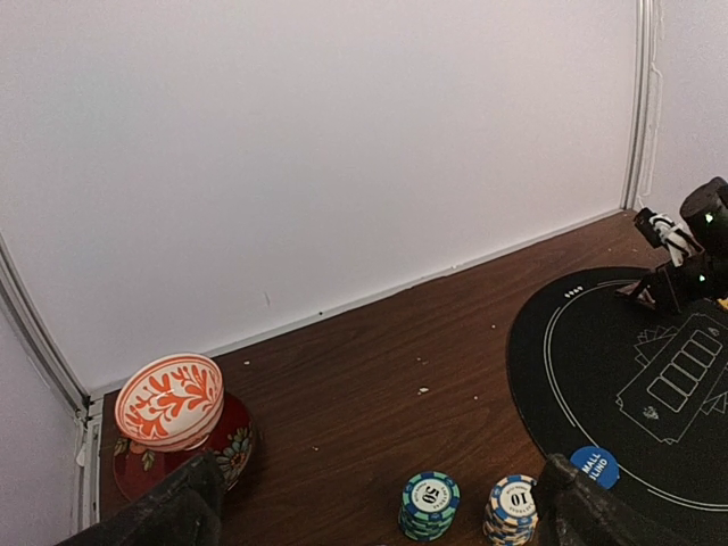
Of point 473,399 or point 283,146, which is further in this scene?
point 283,146

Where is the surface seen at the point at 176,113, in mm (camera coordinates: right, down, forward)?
(-212, -183, 346)

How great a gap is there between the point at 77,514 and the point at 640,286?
2.489 ft

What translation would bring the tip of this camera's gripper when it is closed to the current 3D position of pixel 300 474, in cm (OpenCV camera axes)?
(-6.7, 11.7, 21.6)

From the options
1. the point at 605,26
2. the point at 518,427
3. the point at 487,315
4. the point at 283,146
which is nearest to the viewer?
the point at 518,427

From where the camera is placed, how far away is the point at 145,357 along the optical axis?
1.458 ft

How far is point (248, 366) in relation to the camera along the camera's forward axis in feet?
1.429

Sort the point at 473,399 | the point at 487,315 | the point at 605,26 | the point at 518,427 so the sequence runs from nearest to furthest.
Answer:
the point at 518,427 → the point at 473,399 → the point at 487,315 → the point at 605,26

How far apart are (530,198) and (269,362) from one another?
1.707 ft

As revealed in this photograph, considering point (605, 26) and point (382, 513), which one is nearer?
point (382, 513)

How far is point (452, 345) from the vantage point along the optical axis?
0.444 meters

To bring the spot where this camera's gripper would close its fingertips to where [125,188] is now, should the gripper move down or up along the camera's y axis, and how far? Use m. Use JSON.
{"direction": "up", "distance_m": 0.158}

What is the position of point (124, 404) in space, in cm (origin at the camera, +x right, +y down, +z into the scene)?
(-24.3, 11.7, 30.7)

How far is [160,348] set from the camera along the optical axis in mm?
451

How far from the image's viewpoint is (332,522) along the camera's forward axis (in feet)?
0.882

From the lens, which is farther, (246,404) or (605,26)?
(605,26)

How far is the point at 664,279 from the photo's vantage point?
385 mm

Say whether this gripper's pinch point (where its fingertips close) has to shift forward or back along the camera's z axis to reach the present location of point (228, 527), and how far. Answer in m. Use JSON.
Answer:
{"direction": "forward", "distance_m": 0.169}

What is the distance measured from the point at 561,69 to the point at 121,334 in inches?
31.74

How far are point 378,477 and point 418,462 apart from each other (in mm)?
38

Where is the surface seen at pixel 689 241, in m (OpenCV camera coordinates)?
(0.414, -0.056, 0.385)

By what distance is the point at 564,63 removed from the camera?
55.2 centimetres

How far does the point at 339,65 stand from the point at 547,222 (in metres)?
0.502

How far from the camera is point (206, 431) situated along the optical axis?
0.299 meters

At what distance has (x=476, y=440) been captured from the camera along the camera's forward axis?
32.7 cm

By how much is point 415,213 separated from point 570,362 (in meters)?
0.294

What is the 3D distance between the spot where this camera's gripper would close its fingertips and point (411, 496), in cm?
17.8
